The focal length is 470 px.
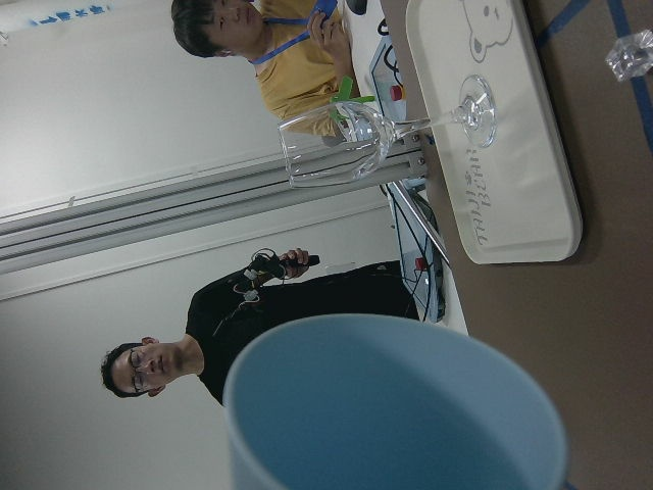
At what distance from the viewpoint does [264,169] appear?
0.629 meters

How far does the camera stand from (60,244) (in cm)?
59.9

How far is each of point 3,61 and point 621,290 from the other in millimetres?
3087

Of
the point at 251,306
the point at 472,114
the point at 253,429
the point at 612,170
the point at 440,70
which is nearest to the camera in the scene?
the point at 253,429

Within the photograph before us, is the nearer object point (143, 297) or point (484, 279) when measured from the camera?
point (484, 279)

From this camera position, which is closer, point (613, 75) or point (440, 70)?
point (613, 75)

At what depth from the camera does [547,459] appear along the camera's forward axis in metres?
0.148

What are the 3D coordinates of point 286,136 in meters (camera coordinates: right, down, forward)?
(-0.037, -0.102, 0.433)

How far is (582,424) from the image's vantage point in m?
0.423

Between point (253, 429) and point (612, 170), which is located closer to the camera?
point (253, 429)

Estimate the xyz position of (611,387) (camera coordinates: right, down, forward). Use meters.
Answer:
(0.220, 0.108, 0.366)

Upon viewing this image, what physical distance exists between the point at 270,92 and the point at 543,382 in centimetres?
135.1

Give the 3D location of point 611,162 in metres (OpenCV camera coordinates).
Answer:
(0.185, -0.055, 0.308)

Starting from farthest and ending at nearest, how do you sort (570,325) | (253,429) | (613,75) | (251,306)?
1. (251,306)
2. (570,325)
3. (613,75)
4. (253,429)

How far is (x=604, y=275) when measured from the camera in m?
0.343

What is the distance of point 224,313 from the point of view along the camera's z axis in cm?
169.3

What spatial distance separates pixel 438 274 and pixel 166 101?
2066 mm

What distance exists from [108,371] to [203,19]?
46.95 inches

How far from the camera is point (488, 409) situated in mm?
180

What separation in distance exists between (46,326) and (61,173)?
0.797 m

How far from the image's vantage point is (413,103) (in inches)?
25.29

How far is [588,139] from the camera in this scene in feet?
1.065

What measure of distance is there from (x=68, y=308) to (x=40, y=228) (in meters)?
2.094
